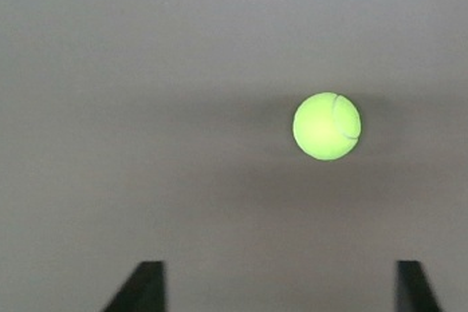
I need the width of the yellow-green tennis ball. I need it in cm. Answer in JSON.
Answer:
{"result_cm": 6.1}
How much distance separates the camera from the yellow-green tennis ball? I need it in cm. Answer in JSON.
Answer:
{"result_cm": 47.5}
